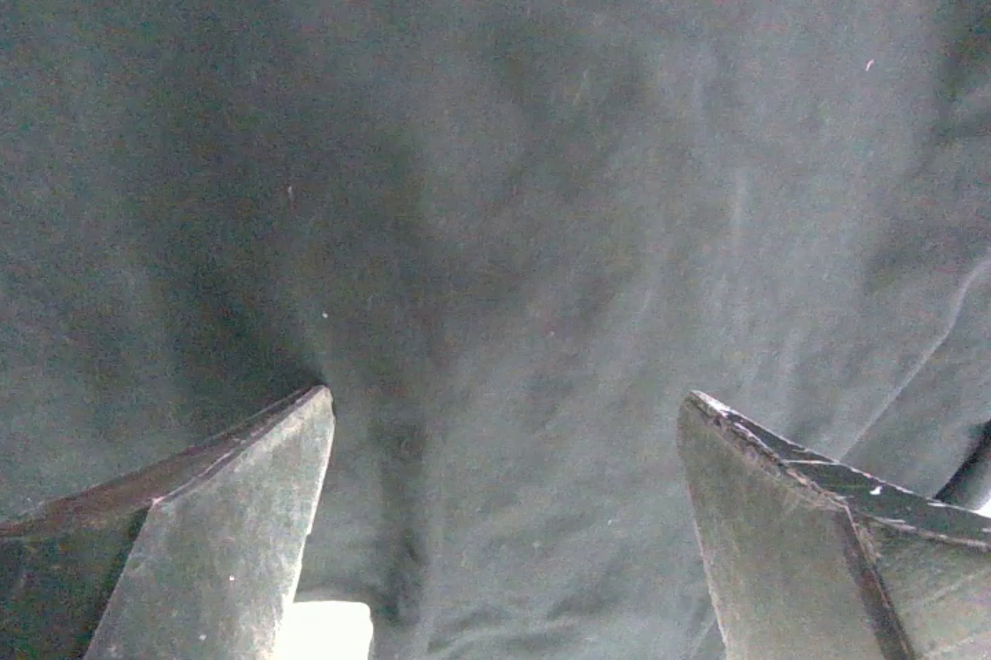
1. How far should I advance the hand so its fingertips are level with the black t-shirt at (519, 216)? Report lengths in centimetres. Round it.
4
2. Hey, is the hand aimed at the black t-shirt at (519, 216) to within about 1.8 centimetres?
no
